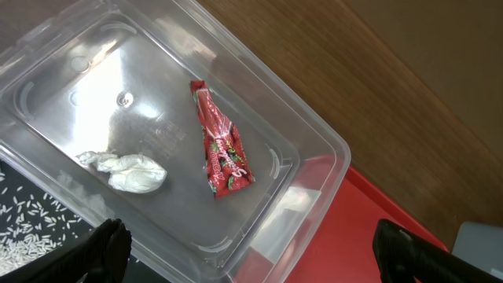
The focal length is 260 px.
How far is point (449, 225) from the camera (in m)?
0.416
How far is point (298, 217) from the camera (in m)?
0.243
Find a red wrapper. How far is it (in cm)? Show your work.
Position in the image: (228, 168)
Opposite edges: (197, 81), (235, 191)
Span in pixels = sqrt((235 - 197)^2 + (191 - 81)^2) = 116 px
Real span: about 13.4 cm
Distance from the camera = focal length * real span / span in pixels = 260 * 13.4 / 116 = 30.0 cm
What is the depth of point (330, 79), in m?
0.388
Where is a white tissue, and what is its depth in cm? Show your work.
Position in the image: (137, 173)
Opposite edges: (120, 189), (122, 157)
Span in pixels = sqrt((122 - 120)^2 + (189 - 157)^2) = 32 px
Real span: about 3.1 cm
Distance from the camera = focal length * real span / span in pixels = 260 * 3.1 / 32 = 25.2 cm
